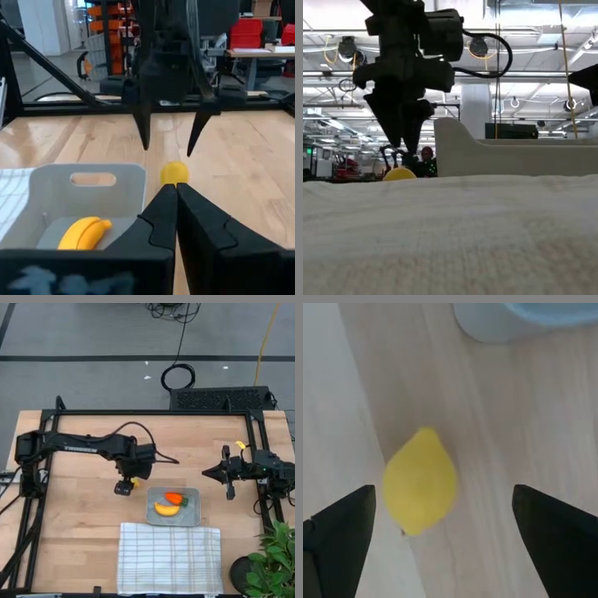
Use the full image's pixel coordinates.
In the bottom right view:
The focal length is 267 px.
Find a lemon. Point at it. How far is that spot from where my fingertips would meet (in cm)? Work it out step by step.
Where the fingertips would meet: pixel (447, 499), depth ~ 11.0 cm
Lemon: pixel (419, 481), depth ~ 13.8 cm
Forward = object depth - fingertip depth = 13.8 - 11.0 = 2.8 cm
Right of the fingertips ~ -1.1 cm
Down from the fingertips ~ -0.5 cm
Total distance = sqrt(forward**2 + right**2 + down**2) = sqrt(2.8**2 + (-1.1)**2 + (-0.5)**2) = 3.0 cm
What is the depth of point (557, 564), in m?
0.078
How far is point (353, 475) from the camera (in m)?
0.173
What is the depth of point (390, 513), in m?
0.143
